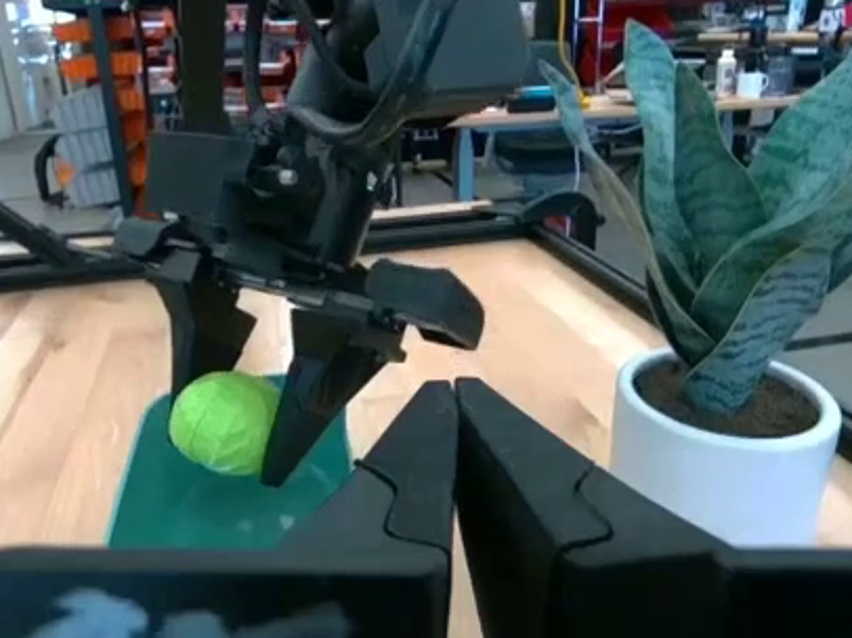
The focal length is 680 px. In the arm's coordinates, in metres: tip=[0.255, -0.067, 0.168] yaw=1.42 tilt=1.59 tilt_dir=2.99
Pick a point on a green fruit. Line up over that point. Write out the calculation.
Green fruit: at (223, 412)
Going straight down, the gripper lands: below the image
Gap right in the image ≈ -0.080 m
Gap up in the image ≈ 0.149 m
Image right, in the arm's axes = (cos(yaw), sin(yaw)) = (cos(1.42), sin(1.42)) = (0.150, 0.989)
Image up, in the arm's axes = (-sin(yaw), cos(yaw)) = (-0.989, 0.150)
Move = gap right · image right + gap up · image up = -0.080 · (0.150, 0.989) + 0.149 · (-0.989, 0.150) = (-0.159, -0.057) m
New position = tip + move = (0.255, -0.067) + (-0.159, -0.057) = (0.096, -0.124) m
Distance to move = √((-0.159)² + (-0.057)²) = 0.169 m
Lined up to begin with (within 0.02 m)? 0.169 ≥ 0.02, so no
